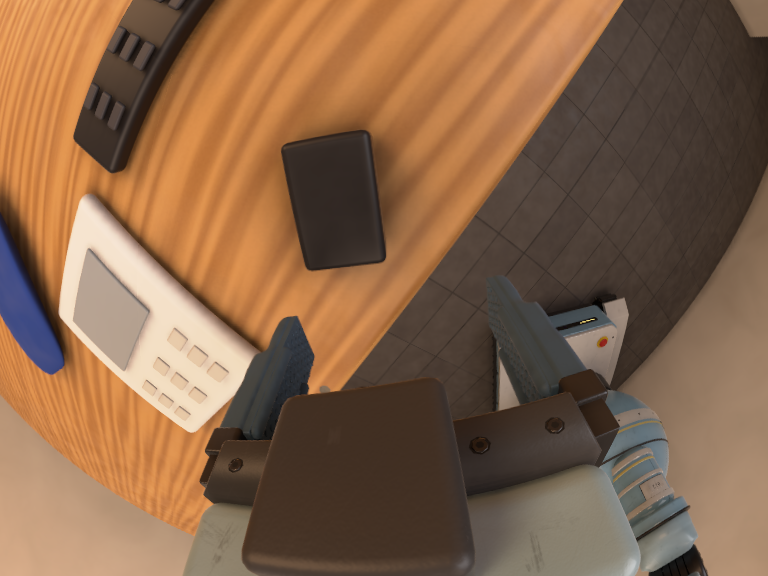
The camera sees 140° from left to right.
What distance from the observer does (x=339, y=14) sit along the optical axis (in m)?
0.123

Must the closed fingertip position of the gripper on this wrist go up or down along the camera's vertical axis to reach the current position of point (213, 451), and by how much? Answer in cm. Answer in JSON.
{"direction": "down", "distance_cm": 3.6}

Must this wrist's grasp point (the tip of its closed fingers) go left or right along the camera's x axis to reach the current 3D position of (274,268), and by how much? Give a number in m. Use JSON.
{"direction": "left", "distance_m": 0.075}

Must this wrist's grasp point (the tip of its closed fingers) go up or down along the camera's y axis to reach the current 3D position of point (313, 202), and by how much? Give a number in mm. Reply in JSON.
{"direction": "up", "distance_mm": 58}

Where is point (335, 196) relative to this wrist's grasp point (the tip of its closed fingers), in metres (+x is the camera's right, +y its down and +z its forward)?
(-0.029, -0.061, -0.010)

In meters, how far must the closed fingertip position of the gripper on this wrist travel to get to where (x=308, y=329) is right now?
0.082

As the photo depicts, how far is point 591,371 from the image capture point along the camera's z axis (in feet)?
0.252

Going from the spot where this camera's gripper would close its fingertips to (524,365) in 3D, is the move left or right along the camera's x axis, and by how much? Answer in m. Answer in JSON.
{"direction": "right", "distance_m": 0.041}

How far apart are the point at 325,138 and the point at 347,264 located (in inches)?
2.58

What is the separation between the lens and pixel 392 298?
202 millimetres

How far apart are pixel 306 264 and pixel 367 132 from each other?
0.246ft

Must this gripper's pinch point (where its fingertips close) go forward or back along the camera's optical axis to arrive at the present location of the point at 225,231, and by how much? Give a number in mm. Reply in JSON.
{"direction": "forward", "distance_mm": 23}

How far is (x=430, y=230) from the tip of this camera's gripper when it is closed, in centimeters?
5.9

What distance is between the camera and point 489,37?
127 mm

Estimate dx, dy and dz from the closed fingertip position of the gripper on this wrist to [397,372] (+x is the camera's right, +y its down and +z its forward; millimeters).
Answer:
(48, 315, 1045)

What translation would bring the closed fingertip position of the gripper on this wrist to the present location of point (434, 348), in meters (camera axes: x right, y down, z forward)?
(0.183, 0.209, 0.989)

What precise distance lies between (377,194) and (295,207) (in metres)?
0.042

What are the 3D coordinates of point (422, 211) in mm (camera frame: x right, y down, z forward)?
(22, -44, 175)

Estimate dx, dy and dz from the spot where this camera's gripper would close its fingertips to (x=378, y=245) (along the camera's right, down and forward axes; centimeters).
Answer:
(-0.8, -3.8, 0.2)

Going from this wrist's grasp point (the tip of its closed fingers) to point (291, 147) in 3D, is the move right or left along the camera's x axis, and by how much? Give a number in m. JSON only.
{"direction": "left", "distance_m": 0.050}
